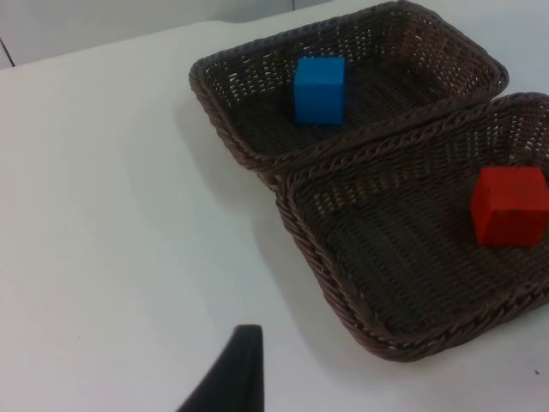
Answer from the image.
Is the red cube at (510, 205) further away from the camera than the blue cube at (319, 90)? No
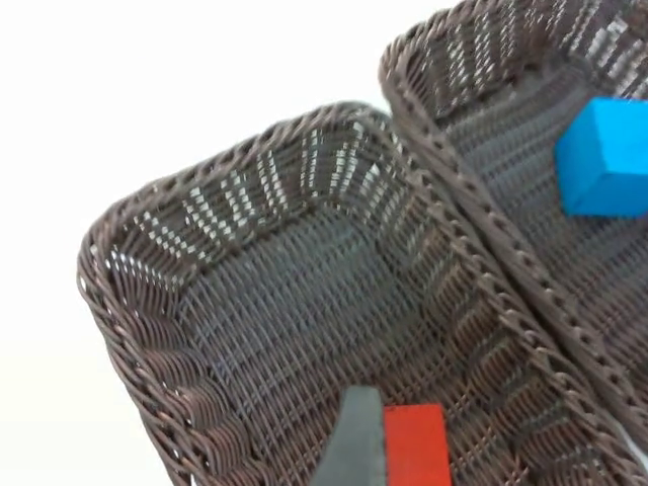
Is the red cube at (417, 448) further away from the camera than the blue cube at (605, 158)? No
